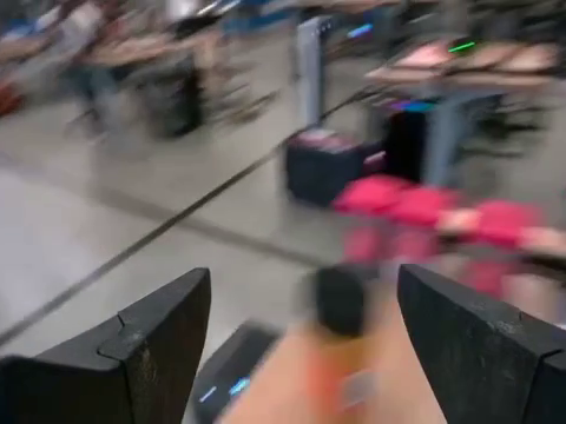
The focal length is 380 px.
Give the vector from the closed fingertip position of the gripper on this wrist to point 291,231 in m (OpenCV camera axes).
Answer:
(0.042, 0.091, 2.065)

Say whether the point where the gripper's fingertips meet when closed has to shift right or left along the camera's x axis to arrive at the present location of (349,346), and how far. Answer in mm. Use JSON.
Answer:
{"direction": "right", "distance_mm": 33}

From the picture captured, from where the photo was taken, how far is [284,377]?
297 millimetres

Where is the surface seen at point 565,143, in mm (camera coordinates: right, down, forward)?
(2107, -515, 2890)

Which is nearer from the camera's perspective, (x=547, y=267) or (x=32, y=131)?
(x=547, y=267)

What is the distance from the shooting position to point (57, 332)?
1596 millimetres

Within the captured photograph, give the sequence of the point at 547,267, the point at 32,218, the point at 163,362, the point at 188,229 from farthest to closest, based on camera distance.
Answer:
the point at 32,218 > the point at 188,229 > the point at 547,267 > the point at 163,362

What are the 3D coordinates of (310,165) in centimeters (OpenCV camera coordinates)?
(15.8, -26.8, 221.1)

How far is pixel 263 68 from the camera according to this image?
4.68 metres

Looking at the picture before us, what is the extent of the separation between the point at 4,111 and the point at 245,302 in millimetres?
4231

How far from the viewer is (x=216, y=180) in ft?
9.13

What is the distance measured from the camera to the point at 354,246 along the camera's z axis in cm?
39.0

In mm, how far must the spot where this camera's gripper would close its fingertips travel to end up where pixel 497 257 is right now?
274

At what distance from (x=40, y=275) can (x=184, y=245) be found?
75.1 centimetres

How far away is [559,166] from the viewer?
8.406 ft

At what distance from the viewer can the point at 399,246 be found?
365 mm

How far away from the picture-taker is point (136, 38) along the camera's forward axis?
342.4 cm

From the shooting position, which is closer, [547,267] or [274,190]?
[547,267]

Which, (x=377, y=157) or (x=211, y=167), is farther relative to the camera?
(x=211, y=167)

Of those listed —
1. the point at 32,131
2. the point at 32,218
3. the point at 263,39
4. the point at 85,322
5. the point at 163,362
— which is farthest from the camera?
the point at 263,39

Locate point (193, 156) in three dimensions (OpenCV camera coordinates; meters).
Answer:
(-0.755, -0.474, 3.214)

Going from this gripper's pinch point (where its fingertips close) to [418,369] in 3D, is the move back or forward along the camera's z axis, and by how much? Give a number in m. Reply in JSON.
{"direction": "forward", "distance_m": 0.189}

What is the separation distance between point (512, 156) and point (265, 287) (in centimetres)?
209.9

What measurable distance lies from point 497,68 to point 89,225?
8.048 feet

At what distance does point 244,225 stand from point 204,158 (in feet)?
3.69

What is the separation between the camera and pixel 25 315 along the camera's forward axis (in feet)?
5.56

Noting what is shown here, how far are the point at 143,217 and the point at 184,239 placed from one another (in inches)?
16.43
